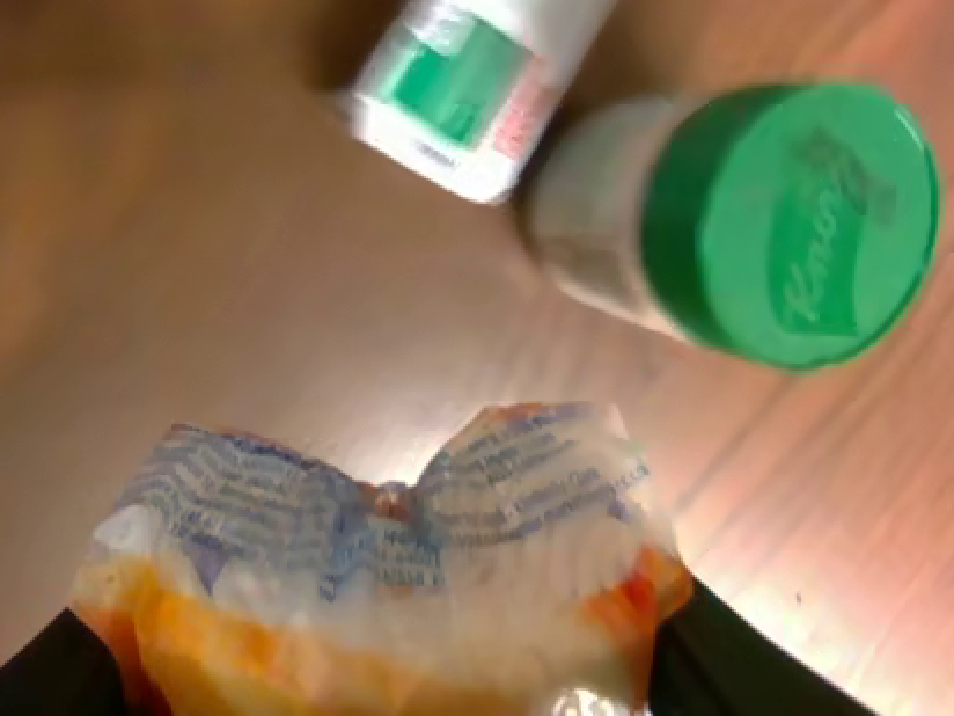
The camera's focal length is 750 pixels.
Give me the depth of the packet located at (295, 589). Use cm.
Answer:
About 6.5 centimetres from the camera.
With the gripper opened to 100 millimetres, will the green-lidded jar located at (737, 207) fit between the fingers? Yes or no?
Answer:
Yes.
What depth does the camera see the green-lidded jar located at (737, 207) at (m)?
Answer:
About 0.154 metres from the camera.
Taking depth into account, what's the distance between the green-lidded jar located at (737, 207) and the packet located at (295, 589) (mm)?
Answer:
Looks like 129 millimetres.
